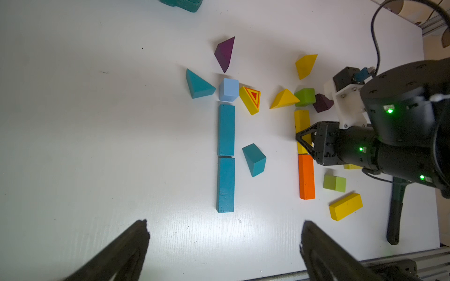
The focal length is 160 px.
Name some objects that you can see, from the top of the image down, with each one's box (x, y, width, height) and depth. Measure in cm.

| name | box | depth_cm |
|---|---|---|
| dark purple block | [215, 37, 20, 36] | 28.6 |
| yellow triangular block | [296, 55, 22, 25] | 35.0 |
| teal plastic object | [186, 69, 30, 30] | 26.5 |
| light blue cube | [219, 78, 20, 24] | 28.1 |
| yellow rectangular block | [239, 86, 22, 29] | 29.6 |
| green cube | [294, 88, 22, 19] | 33.6 |
| yellow triangular block | [270, 89, 30, 20] | 32.2 |
| teal rectangular block | [218, 104, 17, 52] | 28.7 |
| teal plastic object | [242, 144, 24, 33] | 29.1 |
| orange rectangular block | [298, 154, 17, 46] | 33.7 |
| teal rectangular block | [216, 157, 19, 56] | 27.6 |
| green cube | [323, 175, 23, 17] | 34.1 |
| yellow rectangular block | [329, 193, 34, 28] | 35.8 |
| black tool handle | [386, 200, 17, 45] | 40.6 |

